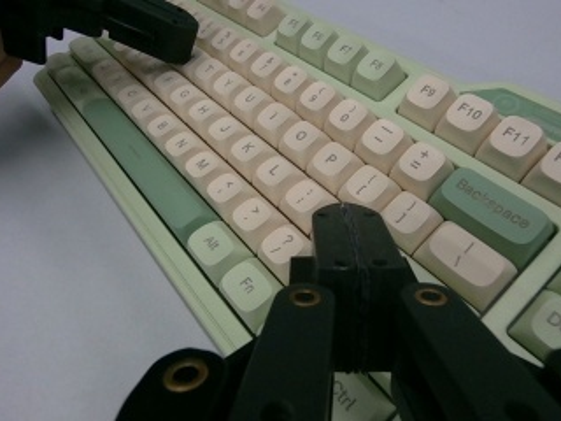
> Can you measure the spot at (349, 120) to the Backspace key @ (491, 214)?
66 mm
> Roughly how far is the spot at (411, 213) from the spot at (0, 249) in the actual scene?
210 mm
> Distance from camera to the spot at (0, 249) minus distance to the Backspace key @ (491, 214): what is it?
95 mm
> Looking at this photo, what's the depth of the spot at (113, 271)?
186 mm
